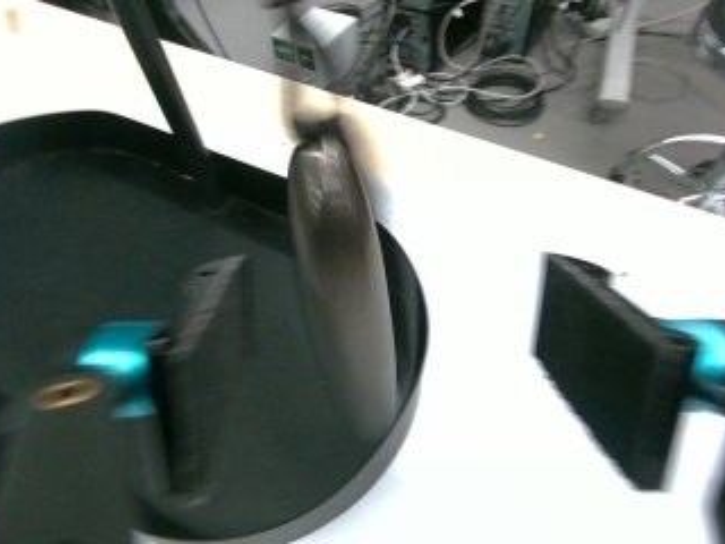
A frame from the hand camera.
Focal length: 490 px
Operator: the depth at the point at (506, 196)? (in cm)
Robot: 28.5
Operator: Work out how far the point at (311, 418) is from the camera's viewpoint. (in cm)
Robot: 19.6
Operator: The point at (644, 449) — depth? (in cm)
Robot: 7.9
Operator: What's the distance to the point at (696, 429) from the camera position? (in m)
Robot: 0.191
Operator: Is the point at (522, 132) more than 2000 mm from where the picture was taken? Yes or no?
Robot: No
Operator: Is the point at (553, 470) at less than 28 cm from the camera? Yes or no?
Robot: Yes
